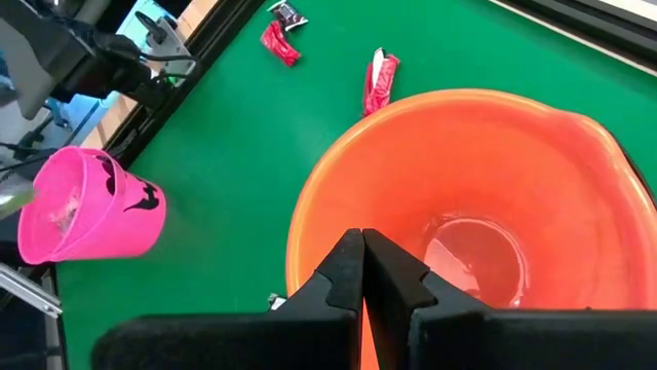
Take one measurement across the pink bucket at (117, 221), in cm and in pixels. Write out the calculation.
True span: about 13.6 cm
Edges: (86, 149), (95, 258)
Apparent span = sqrt((95 - 86)^2 + (258 - 149)^2) = 109 px
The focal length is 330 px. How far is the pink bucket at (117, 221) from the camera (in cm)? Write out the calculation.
Distance from the camera = focal length * true span / apparent span = 330 * 13.6 / 109 = 41.2 cm
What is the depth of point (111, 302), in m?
0.48
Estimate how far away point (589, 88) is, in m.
0.26
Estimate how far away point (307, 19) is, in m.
0.44
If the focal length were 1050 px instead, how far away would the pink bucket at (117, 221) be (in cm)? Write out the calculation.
Distance from the camera = focal length * true span / apparent span = 1050 * 13.6 / 109 = 131.0 cm
